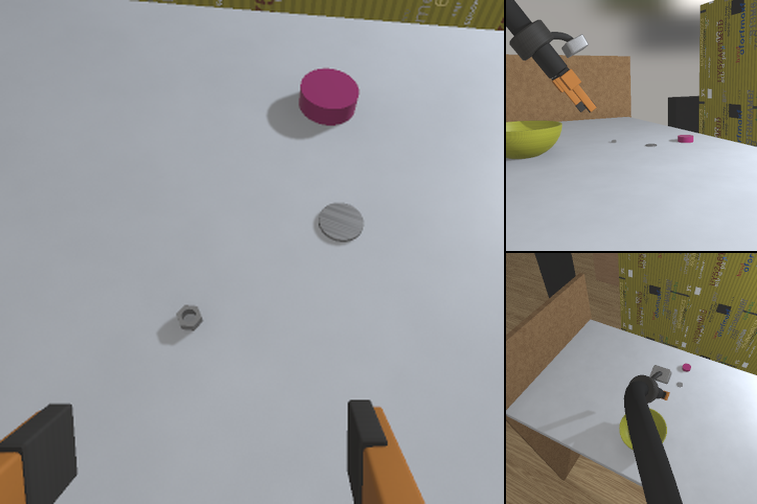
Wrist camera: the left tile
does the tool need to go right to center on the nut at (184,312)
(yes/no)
no
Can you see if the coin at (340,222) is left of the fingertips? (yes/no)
no
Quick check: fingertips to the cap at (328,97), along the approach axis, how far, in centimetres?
17.1 centimetres
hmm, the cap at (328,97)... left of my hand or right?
right
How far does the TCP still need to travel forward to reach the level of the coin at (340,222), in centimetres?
13.2 centimetres
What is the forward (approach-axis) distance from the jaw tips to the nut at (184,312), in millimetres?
96 millimetres
